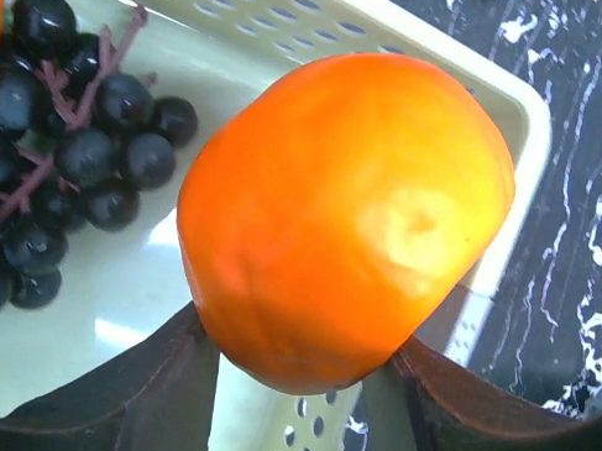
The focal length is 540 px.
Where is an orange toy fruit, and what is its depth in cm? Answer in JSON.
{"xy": [345, 218], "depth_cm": 8.8}
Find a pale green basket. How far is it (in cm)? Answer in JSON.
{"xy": [475, 63], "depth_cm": 15.3}
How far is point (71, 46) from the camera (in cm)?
16.0
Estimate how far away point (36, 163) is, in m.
0.164
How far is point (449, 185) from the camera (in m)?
0.089
